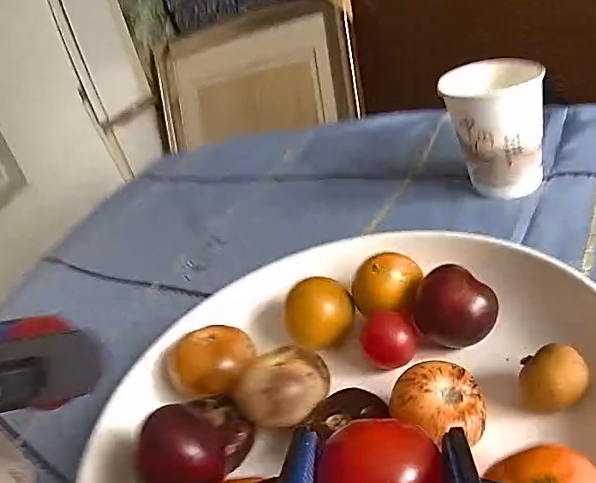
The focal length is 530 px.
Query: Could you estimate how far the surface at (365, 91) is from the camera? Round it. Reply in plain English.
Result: Estimated at 50 in.
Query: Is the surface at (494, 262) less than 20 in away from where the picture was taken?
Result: Yes
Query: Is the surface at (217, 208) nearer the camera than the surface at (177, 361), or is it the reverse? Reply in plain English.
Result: That would be the surface at (177, 361).
